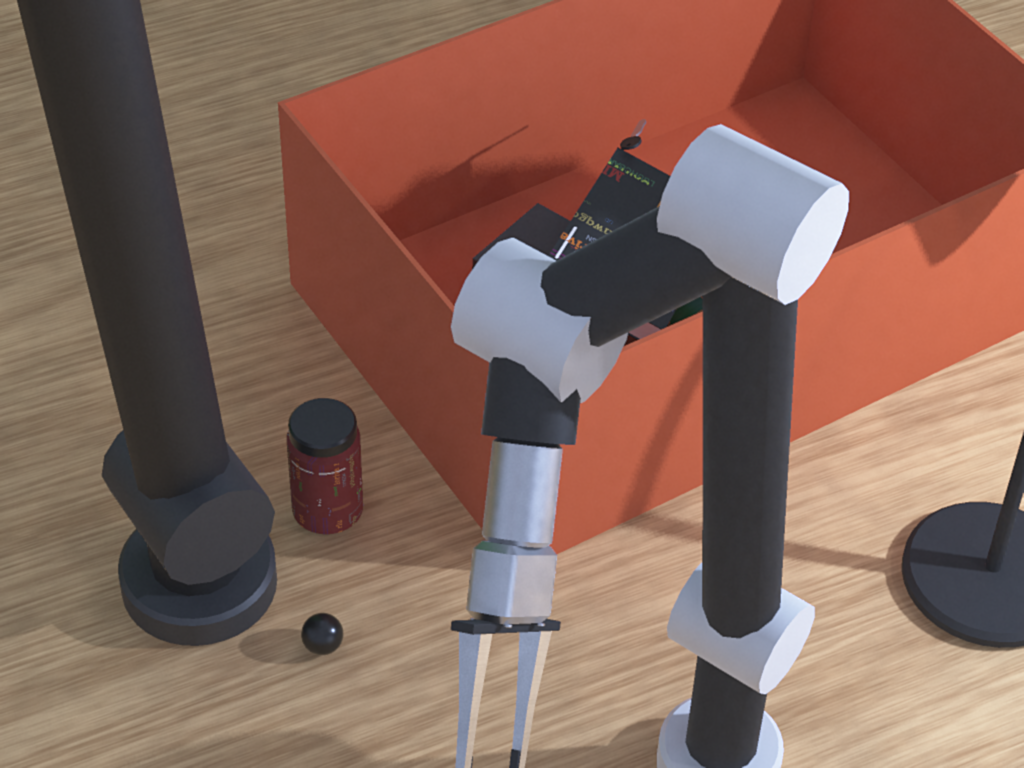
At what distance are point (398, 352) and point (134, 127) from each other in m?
0.518

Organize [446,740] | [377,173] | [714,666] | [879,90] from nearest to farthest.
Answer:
1. [714,666]
2. [446,740]
3. [377,173]
4. [879,90]

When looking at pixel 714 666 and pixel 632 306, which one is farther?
pixel 714 666

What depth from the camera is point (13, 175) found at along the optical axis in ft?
7.185

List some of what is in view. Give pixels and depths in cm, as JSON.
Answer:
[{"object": "key", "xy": [634, 137], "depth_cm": 201.8}, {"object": "jar", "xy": [325, 466], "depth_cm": 182.2}]

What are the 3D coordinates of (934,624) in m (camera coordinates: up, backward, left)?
(-0.198, -1.844, -0.348)

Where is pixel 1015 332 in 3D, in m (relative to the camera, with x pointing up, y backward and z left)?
(0.048, -2.069, -0.465)

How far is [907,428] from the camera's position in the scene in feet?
6.529

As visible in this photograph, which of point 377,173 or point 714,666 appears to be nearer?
point 714,666

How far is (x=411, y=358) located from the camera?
1890mm

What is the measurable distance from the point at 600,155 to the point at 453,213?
0.556 ft

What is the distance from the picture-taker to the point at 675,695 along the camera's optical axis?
179.0 cm

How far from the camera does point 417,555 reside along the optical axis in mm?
1881

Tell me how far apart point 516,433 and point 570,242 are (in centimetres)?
65.0

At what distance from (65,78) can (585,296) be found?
1.208ft

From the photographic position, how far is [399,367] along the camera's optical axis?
1.925 meters

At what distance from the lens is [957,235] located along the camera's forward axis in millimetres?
1901

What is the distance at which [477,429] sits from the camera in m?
1.820
